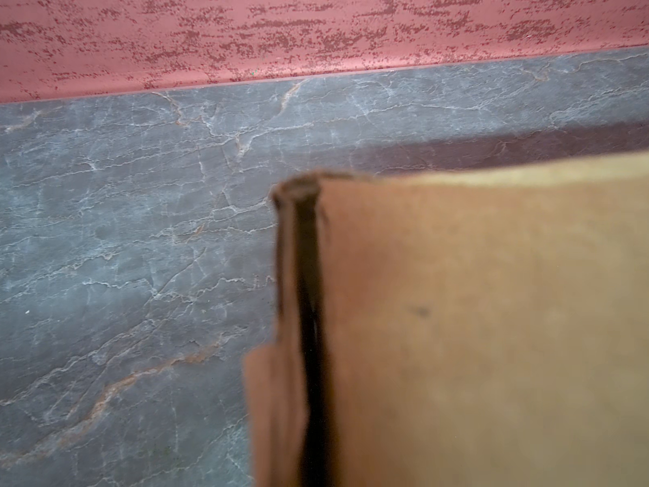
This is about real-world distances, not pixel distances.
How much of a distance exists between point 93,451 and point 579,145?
412mm

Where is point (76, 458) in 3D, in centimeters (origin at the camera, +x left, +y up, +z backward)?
(14.4, -11.6, -15.6)

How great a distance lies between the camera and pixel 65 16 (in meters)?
0.251

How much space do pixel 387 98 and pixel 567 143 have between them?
0.161 meters

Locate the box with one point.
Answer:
(501, 316)

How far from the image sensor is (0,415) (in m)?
0.166

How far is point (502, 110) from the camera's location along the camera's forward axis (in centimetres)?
26.0

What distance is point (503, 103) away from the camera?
26.3 cm

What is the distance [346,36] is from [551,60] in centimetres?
21.4

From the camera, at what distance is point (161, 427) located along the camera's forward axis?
0.530ft

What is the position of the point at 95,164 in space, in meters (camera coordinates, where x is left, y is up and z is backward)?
(0.211, 0.068, -0.248)

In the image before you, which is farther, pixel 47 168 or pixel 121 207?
pixel 47 168

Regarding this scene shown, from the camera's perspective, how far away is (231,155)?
24.7 cm

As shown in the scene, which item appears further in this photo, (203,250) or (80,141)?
(80,141)

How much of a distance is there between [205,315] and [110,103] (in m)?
0.251

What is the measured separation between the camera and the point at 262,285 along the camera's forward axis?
7.71 inches

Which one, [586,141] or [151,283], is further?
[586,141]

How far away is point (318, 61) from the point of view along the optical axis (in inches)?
11.96
